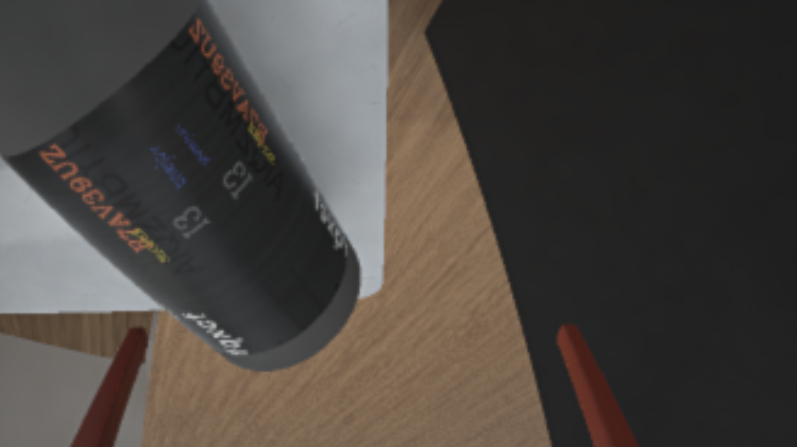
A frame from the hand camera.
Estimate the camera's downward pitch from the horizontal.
40 degrees
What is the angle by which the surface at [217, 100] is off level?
65 degrees
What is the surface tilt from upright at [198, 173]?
50 degrees
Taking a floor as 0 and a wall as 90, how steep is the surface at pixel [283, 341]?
17 degrees
